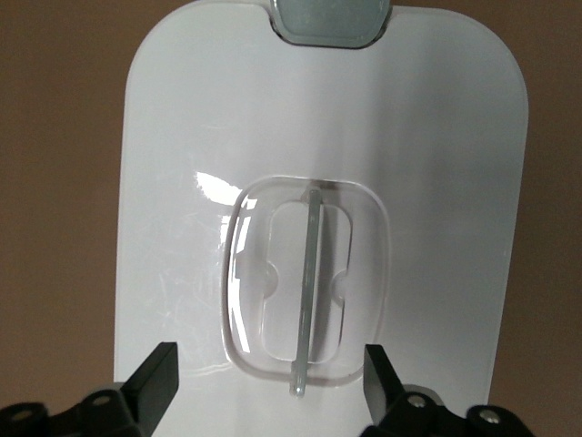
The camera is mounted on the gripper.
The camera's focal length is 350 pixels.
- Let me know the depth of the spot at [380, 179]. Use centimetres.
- about 21 centimetres
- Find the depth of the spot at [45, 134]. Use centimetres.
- about 33 centimetres
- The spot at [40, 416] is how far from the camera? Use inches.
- about 4 inches
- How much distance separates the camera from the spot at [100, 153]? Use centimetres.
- about 33 centimetres
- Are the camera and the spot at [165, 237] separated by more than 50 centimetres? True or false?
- false
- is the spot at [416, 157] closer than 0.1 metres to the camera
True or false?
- false
